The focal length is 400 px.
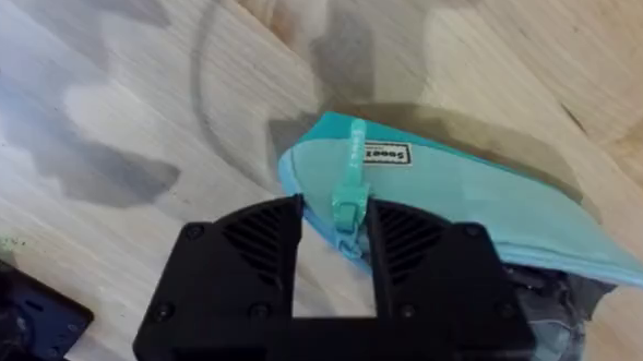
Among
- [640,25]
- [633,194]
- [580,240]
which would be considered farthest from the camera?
[633,194]

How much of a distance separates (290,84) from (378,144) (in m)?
0.073

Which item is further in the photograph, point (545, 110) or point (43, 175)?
point (43, 175)

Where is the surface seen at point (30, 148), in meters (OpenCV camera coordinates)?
(-0.205, -0.022, 0.285)

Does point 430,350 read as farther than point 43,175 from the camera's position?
No

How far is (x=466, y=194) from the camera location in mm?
213

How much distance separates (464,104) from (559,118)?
0.065 meters

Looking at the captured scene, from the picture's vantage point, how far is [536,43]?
241 millimetres

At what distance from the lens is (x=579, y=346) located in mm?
264

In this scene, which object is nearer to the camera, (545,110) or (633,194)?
(545,110)

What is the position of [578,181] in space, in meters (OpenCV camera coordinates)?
(0.183, 0.001, 0.281)

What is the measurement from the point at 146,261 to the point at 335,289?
15.5cm

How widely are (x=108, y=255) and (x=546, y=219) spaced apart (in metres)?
0.316

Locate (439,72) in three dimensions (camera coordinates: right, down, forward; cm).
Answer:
(7.5, -6.9, 25.1)

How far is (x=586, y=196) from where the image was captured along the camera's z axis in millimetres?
286

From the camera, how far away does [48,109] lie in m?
0.271

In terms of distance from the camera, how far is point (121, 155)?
11.21 inches

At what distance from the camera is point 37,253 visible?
32.7 centimetres

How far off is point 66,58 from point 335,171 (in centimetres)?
18.9

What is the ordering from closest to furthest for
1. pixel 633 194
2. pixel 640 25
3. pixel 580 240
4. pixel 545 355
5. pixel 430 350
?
pixel 430 350 → pixel 580 240 → pixel 640 25 → pixel 545 355 → pixel 633 194

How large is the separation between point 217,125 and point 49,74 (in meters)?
0.111

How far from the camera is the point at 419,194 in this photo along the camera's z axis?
20.9cm

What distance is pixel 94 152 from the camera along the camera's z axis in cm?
28.5
